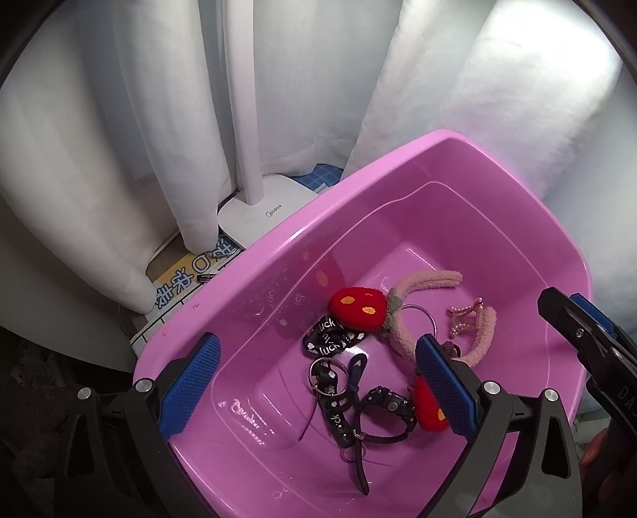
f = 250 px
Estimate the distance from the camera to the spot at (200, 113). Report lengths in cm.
17.2
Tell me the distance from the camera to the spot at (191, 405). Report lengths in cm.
7.6
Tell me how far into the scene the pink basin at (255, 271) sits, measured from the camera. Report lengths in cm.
11.7
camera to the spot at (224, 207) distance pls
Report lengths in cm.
34.1
